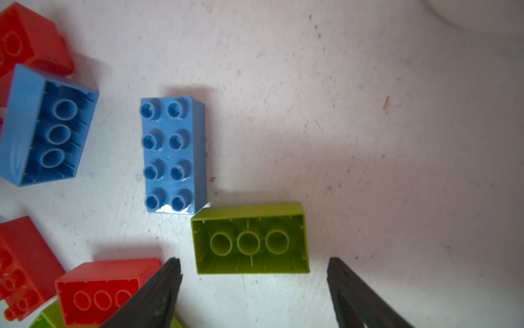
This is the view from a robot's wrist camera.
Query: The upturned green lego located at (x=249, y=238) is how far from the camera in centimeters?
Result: About 11.1 centimetres
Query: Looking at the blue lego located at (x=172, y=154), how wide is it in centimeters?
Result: About 3.6 centimetres
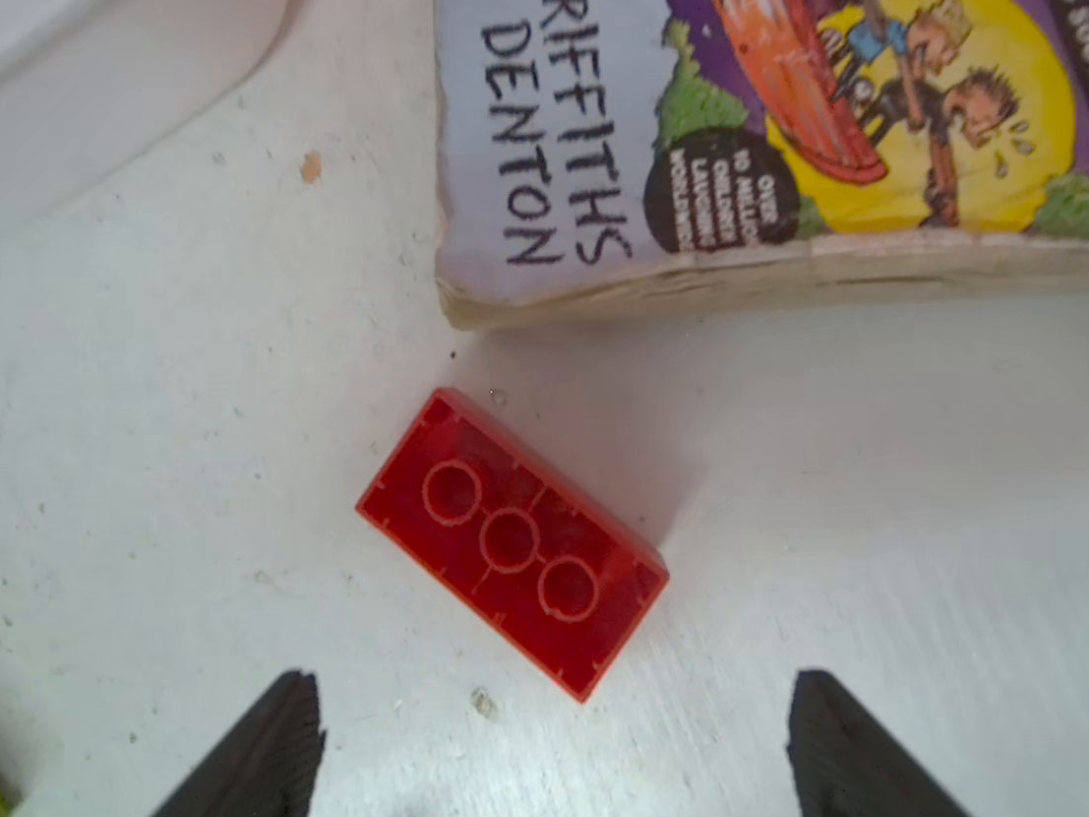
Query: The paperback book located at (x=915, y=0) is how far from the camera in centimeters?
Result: About 14.1 centimetres
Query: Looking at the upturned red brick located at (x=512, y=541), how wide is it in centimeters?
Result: About 3.4 centimetres
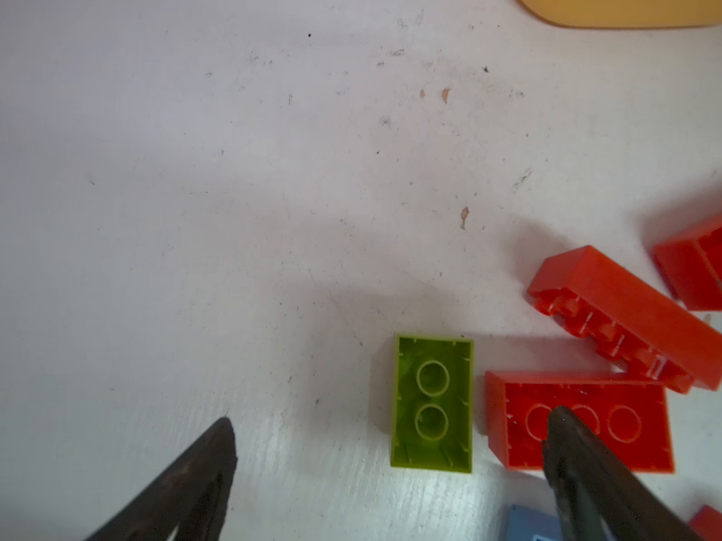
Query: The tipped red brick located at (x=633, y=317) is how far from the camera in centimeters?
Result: About 11.8 centimetres
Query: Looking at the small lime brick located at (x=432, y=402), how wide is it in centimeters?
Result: About 3.2 centimetres
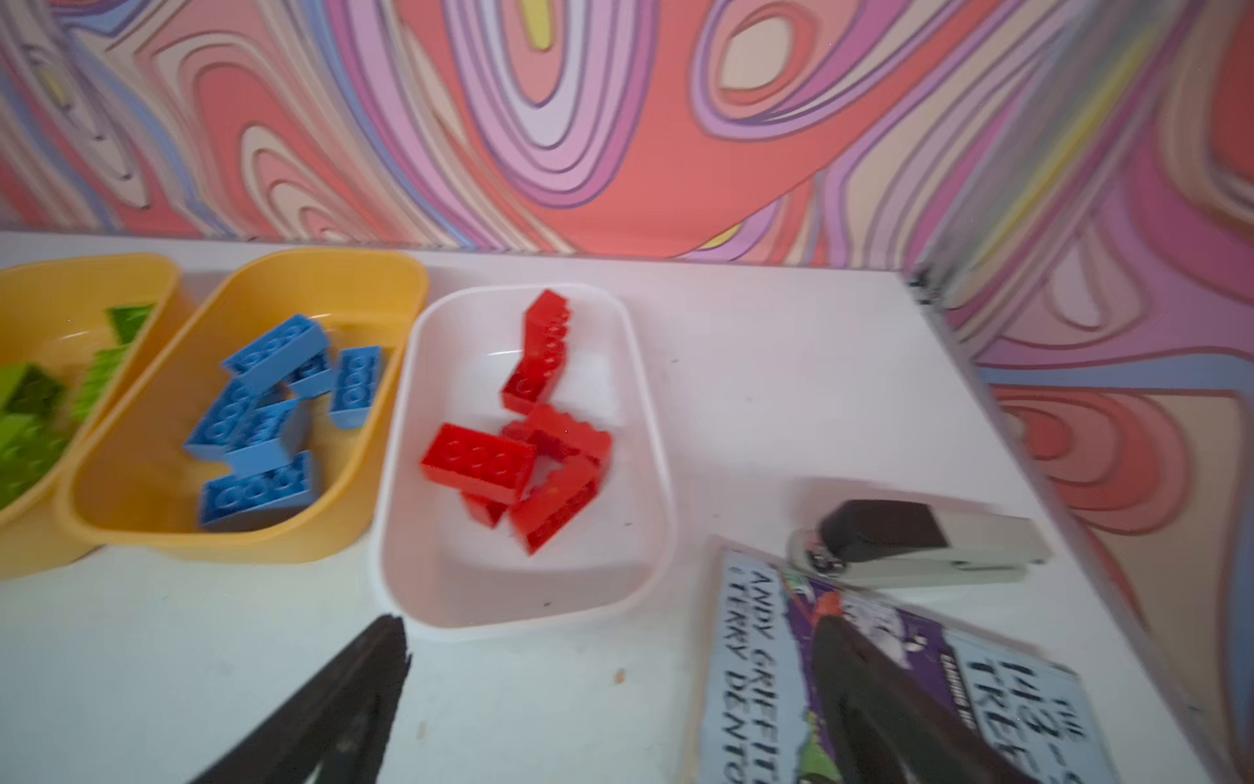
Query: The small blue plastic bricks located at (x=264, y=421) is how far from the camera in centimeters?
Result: About 31.4 centimetres
